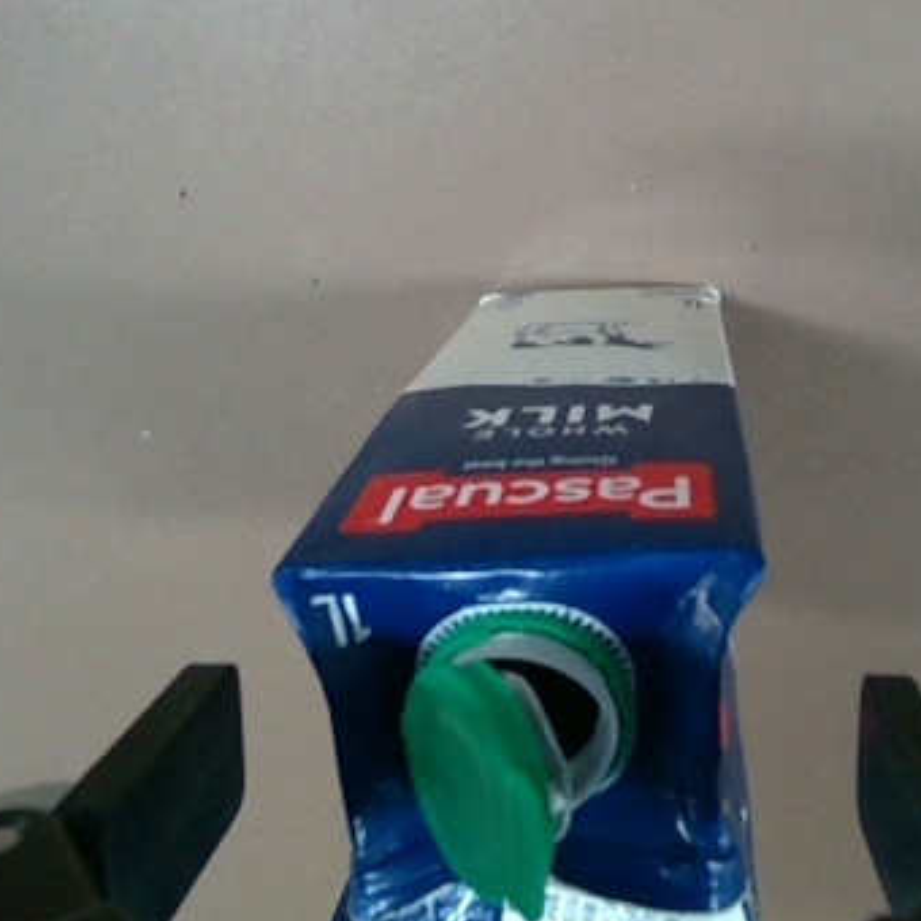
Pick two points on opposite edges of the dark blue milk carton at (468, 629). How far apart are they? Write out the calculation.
Physical size ~ 6.1 cm
Edges: (299, 629), (730, 629)
Size in pixels = 730 - 299 = 431 px
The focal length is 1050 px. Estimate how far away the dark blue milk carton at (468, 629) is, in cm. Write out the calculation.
Depth = focal length * physical size / size in pixels = 1050 * 6.1 / 431 = 14.9 cm
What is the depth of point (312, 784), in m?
0.380
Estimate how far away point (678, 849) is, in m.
0.145
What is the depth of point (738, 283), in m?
0.328
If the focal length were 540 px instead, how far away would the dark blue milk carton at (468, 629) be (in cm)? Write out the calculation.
Depth = focal length * physical size / size in pixels = 540 * 6.1 / 431 = 7.6 cm
